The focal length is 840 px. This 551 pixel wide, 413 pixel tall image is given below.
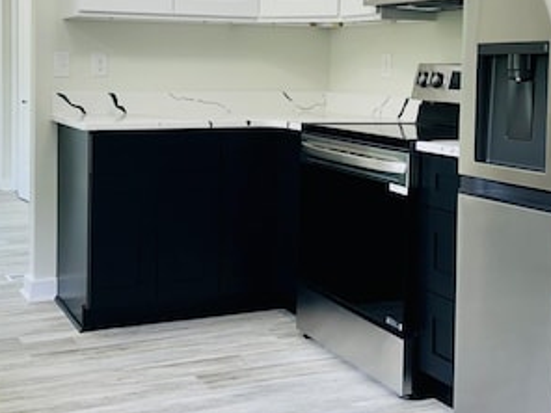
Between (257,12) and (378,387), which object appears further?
(257,12)

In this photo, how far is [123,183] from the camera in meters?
3.50

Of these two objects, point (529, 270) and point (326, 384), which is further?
point (326, 384)

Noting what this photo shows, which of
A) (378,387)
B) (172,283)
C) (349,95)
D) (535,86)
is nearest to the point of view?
(535,86)

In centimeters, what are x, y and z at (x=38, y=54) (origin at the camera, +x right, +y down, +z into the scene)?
(-112, -71, 383)

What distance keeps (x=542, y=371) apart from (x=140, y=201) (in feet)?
6.24

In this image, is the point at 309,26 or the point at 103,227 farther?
the point at 309,26

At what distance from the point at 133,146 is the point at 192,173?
0.99 ft

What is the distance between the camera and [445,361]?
2.88 meters

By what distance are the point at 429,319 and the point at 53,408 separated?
129cm

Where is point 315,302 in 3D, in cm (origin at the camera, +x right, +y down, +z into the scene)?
(16, 38, 349)

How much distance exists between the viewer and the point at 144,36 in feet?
13.3

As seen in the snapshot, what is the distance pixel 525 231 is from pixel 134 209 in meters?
1.85

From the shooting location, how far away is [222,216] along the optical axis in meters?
3.75

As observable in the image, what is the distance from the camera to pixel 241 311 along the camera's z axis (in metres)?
3.92

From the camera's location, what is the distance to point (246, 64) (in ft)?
14.3

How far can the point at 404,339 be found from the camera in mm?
2979

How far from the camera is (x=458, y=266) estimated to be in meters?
2.39

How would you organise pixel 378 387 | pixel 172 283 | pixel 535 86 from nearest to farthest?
pixel 535 86
pixel 378 387
pixel 172 283

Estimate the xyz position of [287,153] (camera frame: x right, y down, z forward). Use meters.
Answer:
(0.05, -0.24, 3.78)

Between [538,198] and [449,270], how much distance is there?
757mm

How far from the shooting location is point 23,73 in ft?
21.8

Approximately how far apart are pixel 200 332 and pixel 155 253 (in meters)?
0.38
